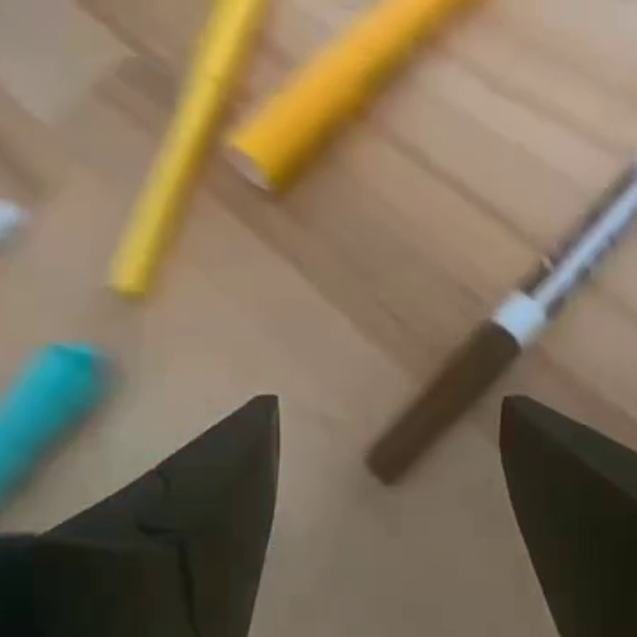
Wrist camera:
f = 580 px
Question: Distance and direction, both horizontal and vertical, from the gripper's aim to the brown-and-white marker at column 556, row 282? [cm] Answer in JSON. Positive means right and down.
Answer: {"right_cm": 4.6, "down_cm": -1.3}

Question: In the approach direction, what's the distance between the fingertips and the brown-and-white marker at column 556, row 282? [cm] Answer in JSON.
Answer: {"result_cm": 4.9}

